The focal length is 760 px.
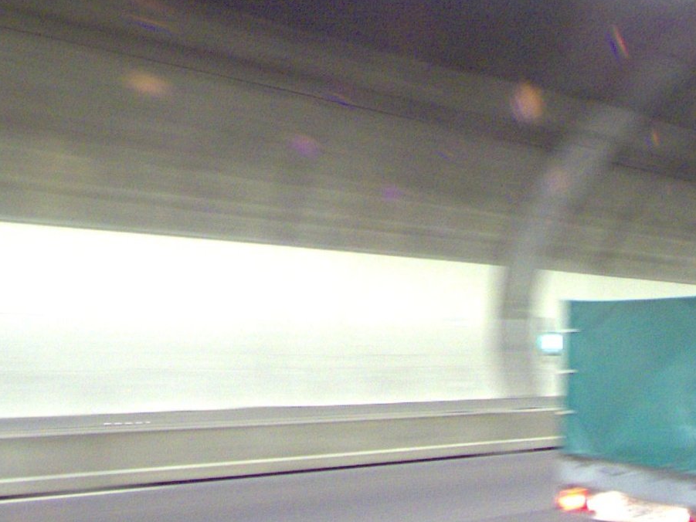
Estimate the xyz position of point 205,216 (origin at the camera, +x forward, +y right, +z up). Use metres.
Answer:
(13.36, -2.53, 0.76)

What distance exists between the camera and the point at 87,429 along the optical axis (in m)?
11.4

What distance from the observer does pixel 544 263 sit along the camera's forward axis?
1912 cm

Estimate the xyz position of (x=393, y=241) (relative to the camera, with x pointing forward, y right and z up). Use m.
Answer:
(16.11, 0.90, 0.37)

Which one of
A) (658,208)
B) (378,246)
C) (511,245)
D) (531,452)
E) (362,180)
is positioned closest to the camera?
(531,452)

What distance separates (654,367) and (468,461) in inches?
44.5

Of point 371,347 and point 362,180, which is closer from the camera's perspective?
point 362,180

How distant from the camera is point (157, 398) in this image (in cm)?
1271

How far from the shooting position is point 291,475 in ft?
26.5

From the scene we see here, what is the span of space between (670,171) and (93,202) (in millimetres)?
14038

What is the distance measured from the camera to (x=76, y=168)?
11.7 metres

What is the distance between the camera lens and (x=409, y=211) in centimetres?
1606

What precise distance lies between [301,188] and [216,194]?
1705 mm

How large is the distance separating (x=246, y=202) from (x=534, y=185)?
7053 millimetres

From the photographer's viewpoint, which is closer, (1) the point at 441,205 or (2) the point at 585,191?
(1) the point at 441,205

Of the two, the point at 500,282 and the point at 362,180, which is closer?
the point at 362,180

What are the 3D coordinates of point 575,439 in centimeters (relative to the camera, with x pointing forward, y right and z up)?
(404, 116, -89)

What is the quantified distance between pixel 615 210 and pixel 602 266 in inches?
62.9

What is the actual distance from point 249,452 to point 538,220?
12150 millimetres

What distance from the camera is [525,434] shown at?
14.0ft

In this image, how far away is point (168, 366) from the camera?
1301 centimetres

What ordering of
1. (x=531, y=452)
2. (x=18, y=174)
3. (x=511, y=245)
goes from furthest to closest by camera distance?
(x=511, y=245), (x=18, y=174), (x=531, y=452)

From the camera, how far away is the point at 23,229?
11.5 m
